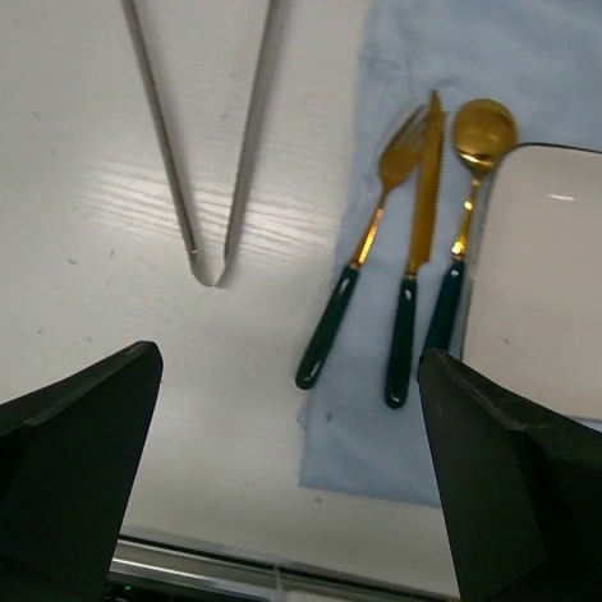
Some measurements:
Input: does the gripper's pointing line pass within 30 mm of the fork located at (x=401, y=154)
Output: No
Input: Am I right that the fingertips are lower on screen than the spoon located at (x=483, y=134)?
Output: Yes
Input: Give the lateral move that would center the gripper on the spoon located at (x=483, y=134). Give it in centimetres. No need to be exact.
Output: Right: 11 cm
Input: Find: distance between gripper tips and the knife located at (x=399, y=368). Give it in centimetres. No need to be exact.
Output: About 17 cm
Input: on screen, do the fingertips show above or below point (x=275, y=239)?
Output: Below
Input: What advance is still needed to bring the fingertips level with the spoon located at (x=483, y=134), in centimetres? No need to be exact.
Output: About 19 cm
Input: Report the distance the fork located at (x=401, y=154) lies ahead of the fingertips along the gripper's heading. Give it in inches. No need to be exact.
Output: About 7 in
